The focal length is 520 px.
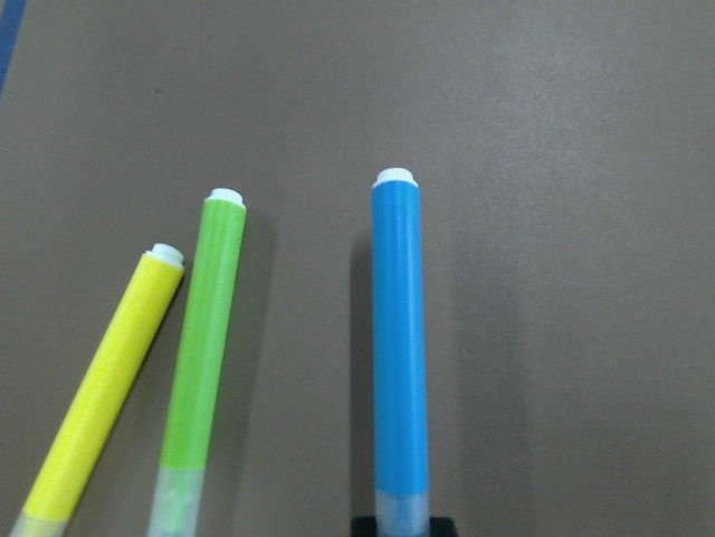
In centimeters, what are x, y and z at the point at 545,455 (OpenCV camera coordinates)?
(6.3, 6.4, 17.4)

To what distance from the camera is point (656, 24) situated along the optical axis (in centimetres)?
20.9

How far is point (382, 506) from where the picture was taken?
0.471 feet

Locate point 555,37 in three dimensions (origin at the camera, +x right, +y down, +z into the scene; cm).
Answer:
(8.1, -9.4, 21.0)

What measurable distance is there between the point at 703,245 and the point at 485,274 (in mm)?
80

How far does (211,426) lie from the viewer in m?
0.179

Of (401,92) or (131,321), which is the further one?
(401,92)

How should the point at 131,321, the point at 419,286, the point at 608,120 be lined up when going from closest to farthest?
1. the point at 419,286
2. the point at 131,321
3. the point at 608,120

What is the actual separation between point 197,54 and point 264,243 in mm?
90

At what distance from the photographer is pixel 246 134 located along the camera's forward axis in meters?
0.208

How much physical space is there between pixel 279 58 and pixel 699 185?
17.2 centimetres

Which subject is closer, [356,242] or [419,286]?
[419,286]

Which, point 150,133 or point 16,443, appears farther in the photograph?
point 150,133

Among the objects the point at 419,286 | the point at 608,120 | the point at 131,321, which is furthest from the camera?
the point at 608,120

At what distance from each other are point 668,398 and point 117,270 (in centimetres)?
20.4

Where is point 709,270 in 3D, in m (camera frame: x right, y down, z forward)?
(0.127, 0.001, 0.185)

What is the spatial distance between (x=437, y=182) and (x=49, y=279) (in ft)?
0.505

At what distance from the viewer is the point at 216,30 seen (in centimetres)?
22.1

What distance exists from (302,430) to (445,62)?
0.154 metres

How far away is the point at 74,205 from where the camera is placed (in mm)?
205

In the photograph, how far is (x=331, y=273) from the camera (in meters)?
0.193

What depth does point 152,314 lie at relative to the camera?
0.598ft

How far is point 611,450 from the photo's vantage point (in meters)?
0.173
